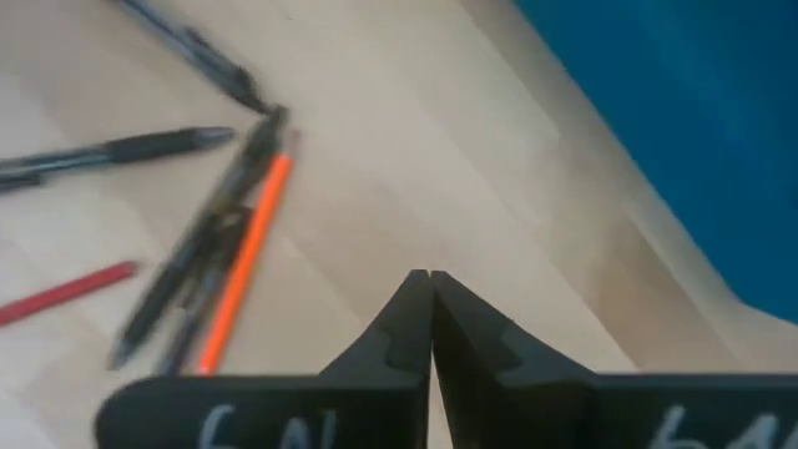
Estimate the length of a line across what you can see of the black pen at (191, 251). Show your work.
True size ~ 15.0 cm
Edges: (114, 368), (287, 110)
Apparent size = sqrt((287 - 114)**2 + (368 - 110)**2) = 311 px
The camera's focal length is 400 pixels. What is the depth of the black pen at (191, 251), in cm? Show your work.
Depth = focal length * true size / apparent size = 400 * 15.0 / 311 = 19.3 cm
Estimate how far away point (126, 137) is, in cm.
18.8
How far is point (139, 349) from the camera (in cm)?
19.3
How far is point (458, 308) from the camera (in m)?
0.084
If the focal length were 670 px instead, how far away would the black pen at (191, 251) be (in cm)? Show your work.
Depth = focal length * true size / apparent size = 670 * 15.0 / 311 = 32.3 cm
